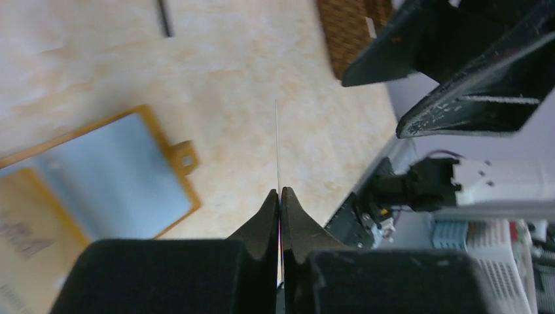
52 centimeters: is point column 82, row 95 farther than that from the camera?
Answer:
no
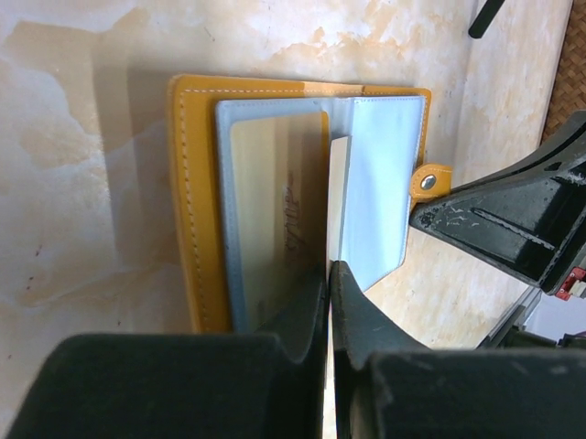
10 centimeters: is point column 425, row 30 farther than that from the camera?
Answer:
yes
